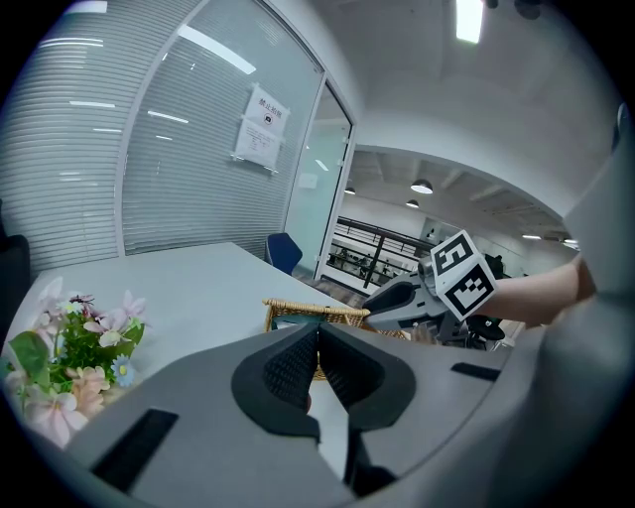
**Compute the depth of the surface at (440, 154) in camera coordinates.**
1419mm

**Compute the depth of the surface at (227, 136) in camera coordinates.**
613mm

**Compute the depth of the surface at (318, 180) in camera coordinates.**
2013mm

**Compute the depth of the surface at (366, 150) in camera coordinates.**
1993mm

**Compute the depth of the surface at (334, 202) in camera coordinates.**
2036mm

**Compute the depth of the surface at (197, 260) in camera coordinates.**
547mm

